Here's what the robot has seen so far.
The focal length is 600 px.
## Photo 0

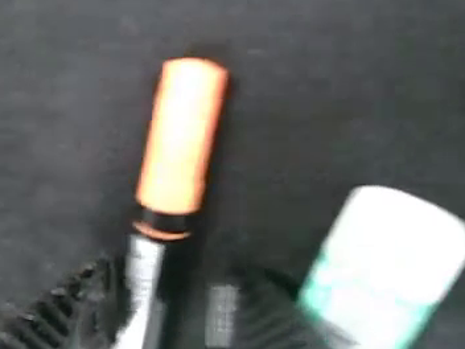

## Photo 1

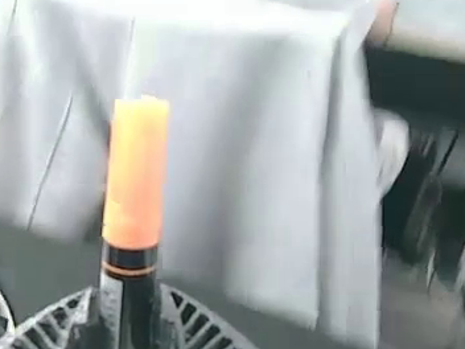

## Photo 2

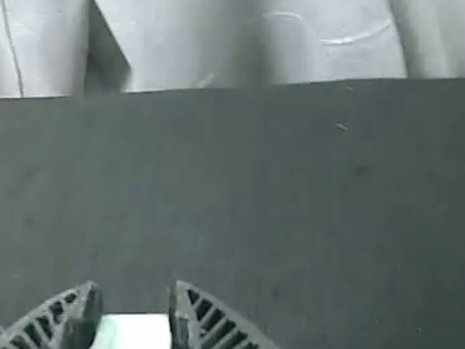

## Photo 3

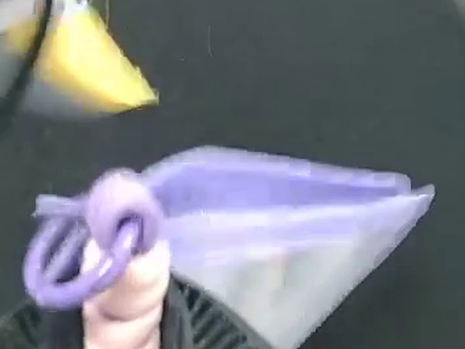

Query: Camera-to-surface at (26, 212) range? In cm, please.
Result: 29.0
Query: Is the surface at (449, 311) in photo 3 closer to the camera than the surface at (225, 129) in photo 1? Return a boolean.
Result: True
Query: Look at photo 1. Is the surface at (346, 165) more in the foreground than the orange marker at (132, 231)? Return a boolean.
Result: False
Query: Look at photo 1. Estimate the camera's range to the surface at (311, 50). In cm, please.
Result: 70.7
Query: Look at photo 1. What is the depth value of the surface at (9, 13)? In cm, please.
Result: 76.5
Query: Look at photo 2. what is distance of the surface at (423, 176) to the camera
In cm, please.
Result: 38.6
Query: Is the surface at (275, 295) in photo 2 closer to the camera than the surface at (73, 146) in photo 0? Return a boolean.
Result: False
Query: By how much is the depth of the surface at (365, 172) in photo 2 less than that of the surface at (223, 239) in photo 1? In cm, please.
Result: 45.9
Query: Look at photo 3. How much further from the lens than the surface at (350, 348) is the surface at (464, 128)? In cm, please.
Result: 5.6
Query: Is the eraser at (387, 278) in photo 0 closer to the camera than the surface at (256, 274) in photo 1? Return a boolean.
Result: True
